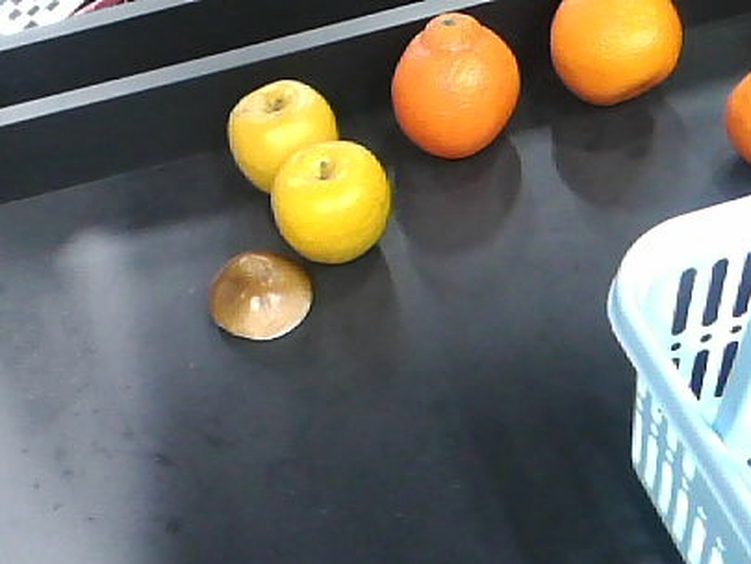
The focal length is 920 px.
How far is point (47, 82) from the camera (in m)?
0.777
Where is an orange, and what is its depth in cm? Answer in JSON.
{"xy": [457, 75], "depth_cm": 63.9}
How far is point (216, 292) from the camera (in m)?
0.627
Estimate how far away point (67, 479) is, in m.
0.570
